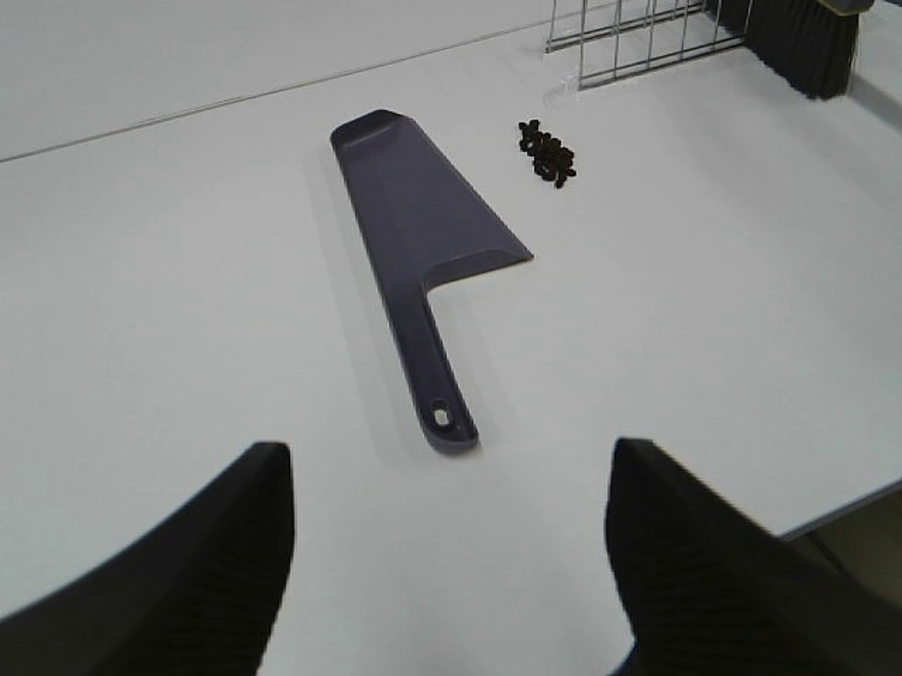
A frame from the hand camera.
> How far is the dustpan from the end of the gripper fingers? Use a full sentence.
The dustpan is located 42.8 centimeters from the end effector's fingertips.
